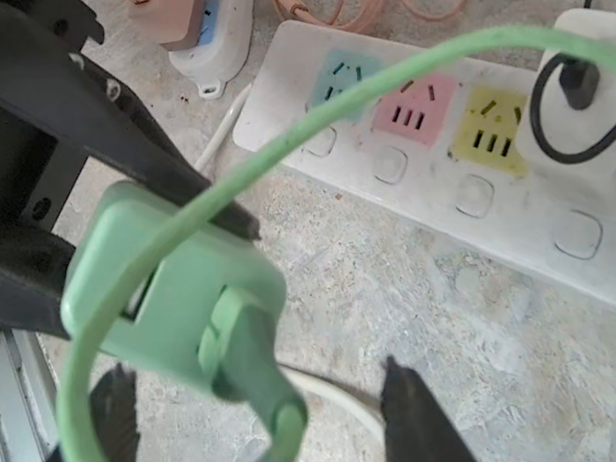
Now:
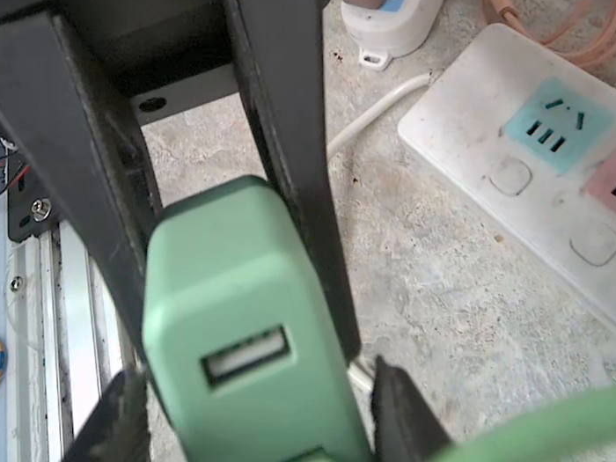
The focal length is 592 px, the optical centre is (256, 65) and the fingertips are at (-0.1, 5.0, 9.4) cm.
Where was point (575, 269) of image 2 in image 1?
[381, 193]
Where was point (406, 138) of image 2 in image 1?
[242, 144]
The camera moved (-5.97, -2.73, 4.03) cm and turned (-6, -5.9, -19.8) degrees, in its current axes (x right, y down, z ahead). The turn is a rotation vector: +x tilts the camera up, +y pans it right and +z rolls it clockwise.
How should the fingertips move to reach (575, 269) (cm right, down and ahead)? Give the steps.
Match in image 1: (381, 193)
Lens distortion: small
Corrected for the turn = (381, 193) rotated by (6, 5.9, 19.8) degrees = (401, 178)
Parallax in x = 401 − 575 = -174 px
Pixels from centre = 401 − 256 = 145 px
Depth = (focal length × move right − pixels from centre × move ahead) / parallax = (592 × (-5.97) − 145 × 4.03) / (-174) = (-3534.24 − 584.35) / (-174) = -4118.59 / (-174) = 23.7 cm
Right of the camera ≈ 12.9 cm
Down from the camera ≈ 7.6 cm
From the fingertips = (right, down, depth) − fingertips = (12.9, 7.6, 23.7) − (-0.1, 5.0, 9.4) = (13.0, 2.6, 14.3) cm
Is that point where the fingertips would close? no
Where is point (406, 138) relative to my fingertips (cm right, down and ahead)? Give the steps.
Match in image 1: (242, 144)
Lens distortion: small
Corrected for the turn = (242, 144) rotated by (6, 5.9, 19.8) degrees = (287, 84)
Parallax in x = 287 − 406 = -119 px
Pixels from centre = 287 − 256 = 31 px
Depth = (focal length × move right − pixels from centre × move ahead) / parallax = (592 × (-5.97) − 31 × 4.03) / (-119) = (-3534.24 − 124.93) / (-119) = -3659.17 / (-119) = 30.7 cm
Right of the camera ≈ 7.8 cm
Down from the camera ≈ 3.6 cm
From the fingertips = (right, down, depth) − fingertips = (7.8, 3.6, 30.7) − (-0.1, 5.0, 9.4) = (7.9, -1.4, 21.3) cm
Is that point where the fingertips would close? no
